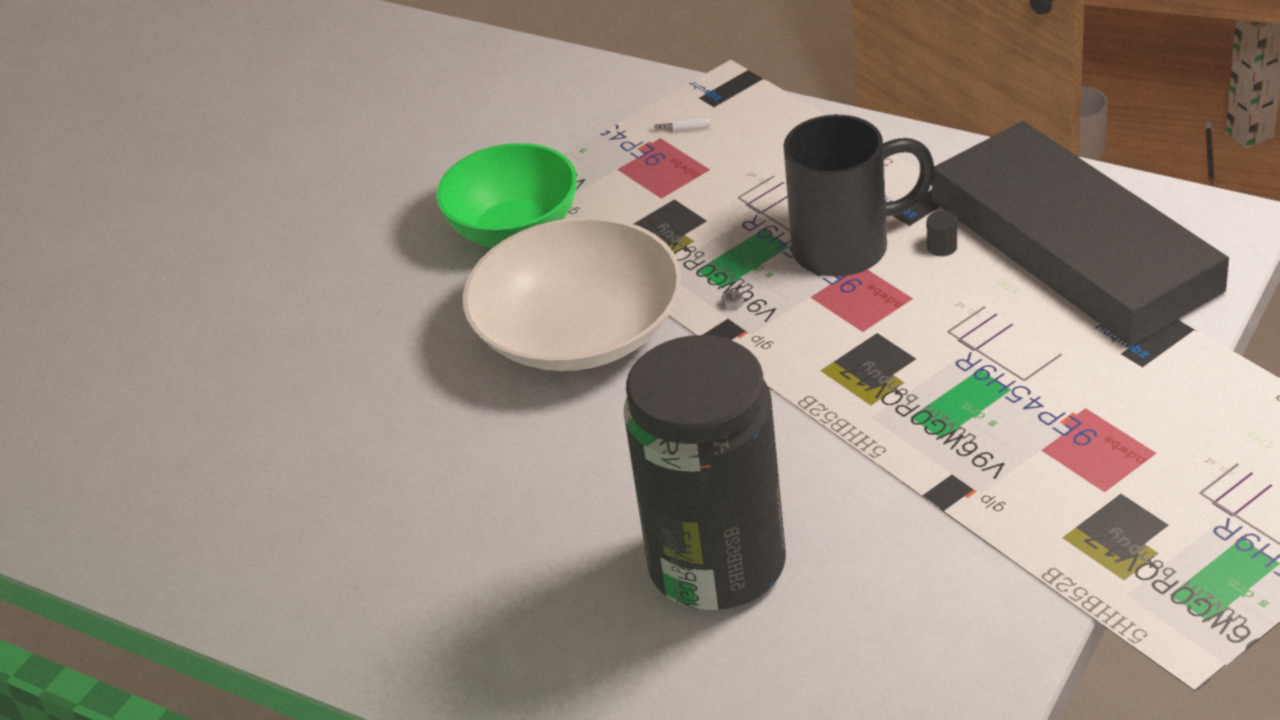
Can you see whether the jar at pixel x=705, y=471 or the bowl at pixel x=506, y=191 is farther from the camera?

The bowl.

What's the depth of the box at pixel x=1080, y=232 in this frame?

1.41 meters.

Pixel x=1266, y=227 — depth?

1.44 meters.

Tell me if pixel x=554, y=242 is farther away than pixel x=706, y=510. True or false?

True.

